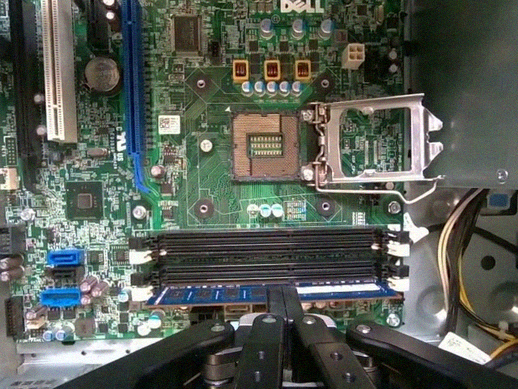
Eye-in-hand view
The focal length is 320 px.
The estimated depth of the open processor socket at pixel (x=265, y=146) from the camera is 19.5 cm.
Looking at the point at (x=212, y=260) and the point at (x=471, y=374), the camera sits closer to the point at (x=471, y=374).
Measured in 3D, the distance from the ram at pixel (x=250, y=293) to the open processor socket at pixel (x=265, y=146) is 8.7 cm.
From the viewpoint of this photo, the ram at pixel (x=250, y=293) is 18.1 cm away.
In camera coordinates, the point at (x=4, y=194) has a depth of 19.0 cm.
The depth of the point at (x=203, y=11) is 19.0 cm.
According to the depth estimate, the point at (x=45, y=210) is 19.3 cm from the camera.
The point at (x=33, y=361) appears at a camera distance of 20.6 cm.
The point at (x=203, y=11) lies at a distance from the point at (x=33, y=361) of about 24.5 cm.
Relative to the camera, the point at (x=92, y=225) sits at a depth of 19.4 cm.
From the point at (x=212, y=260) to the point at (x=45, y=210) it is 10.6 cm.
